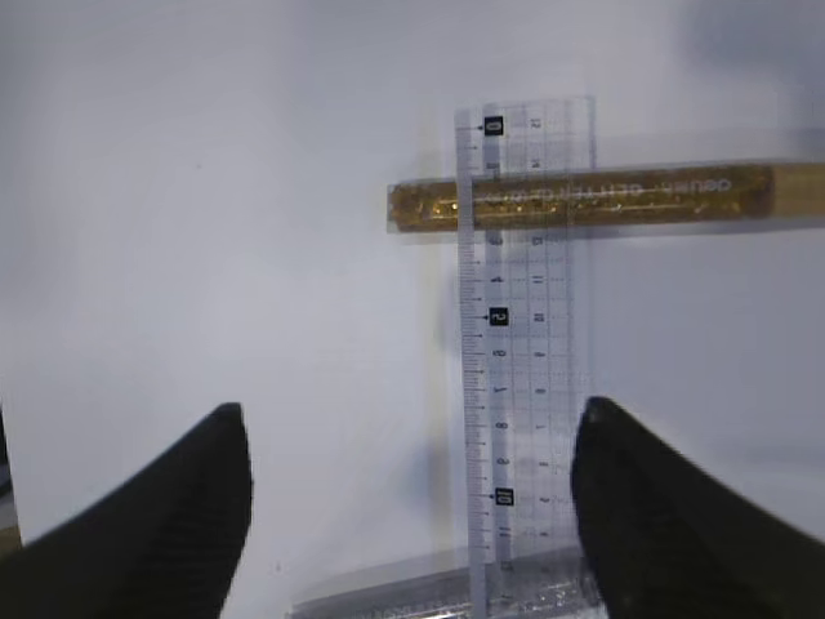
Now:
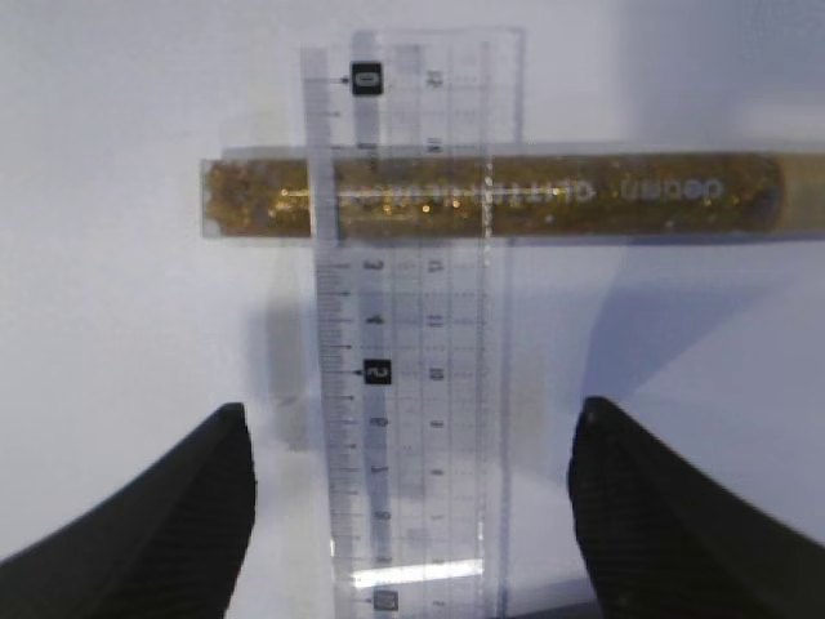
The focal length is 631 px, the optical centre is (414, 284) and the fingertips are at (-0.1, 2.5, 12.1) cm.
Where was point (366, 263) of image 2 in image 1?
[491, 241]
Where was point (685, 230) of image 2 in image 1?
[708, 215]
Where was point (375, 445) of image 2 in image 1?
[497, 370]
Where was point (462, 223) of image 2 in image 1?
[554, 214]
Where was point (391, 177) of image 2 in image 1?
[508, 186]
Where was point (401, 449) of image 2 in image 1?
[515, 373]
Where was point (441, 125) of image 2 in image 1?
[540, 151]
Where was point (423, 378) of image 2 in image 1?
[529, 320]
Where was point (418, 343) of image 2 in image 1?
[526, 295]
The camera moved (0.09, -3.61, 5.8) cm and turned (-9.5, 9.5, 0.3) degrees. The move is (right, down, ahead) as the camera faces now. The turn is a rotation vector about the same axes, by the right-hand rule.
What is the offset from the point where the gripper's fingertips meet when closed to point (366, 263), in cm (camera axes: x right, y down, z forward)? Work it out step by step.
In image 1: (491, 241)
Lens distortion: small
Without the rotation = (491, 241) rotated by (9.5, -9.5, -0.3) degrees = (386, 134)
Shift in y = 134 - 263 = -129 px
Pixels from centre = 134 - 284 = -150 px
Depth = (focal length × move down - pixels from centre × move ahead) / shift = (631 × (-3.61) - (-150) × 5.8) / (-129) = (-2277.91 - (-870)) / (-129) = -1407.91 / (-129) = 10.9 cm
Right of the camera = (x - centre x) × depth / focal length = (366 - 414) × 10.9 / 631 = -0.8 cm
Down from the camera = (y - centre y) × depth / focal length = (263 - 284) × 10.9 / 631 = -0.4 cm
Offset = (right, down, depth) - fingertips = (-0.8, -0.4, 10.9) - (-0.1, 2.5, 12.1) = (-0.7, -2.9, -1.2) cm
Is that point where the fingertips would close? no
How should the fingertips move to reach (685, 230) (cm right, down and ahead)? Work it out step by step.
In image 1: (708, 215)
Lens distortion: small
Without the rotation = (708, 215) rotated by (9.5, -9.5, -0.3) degrees = (595, 112)
Shift in y = 112 - 230 = -118 px
Pixels from centre = 112 - 284 = -172 px
Depth = (focal length × move down - pixels from centre × move ahead) / shift = (631 × (-3.61) - (-172) × 5.8) / (-118) = (-2277.91 - (-997.6)) / (-118) = -1280.31 / (-118) = 10.9 cm
Right of the camera = (x - centre x) × depth / focal length = (685 - 414) × 10.9 / 631 = 4.7 cm
Down from the camera = (y - centre y) × depth / focal length = (230 - 284) × 10.9 / 631 = -0.9 cm
Offset = (right, down, depth) - fingertips = (4.7, -0.9, 10.9) - (-0.1, 2.5, 12.1) = (4.8, -3.4, -1.2) cm
Is that point where the fingertips would close? no
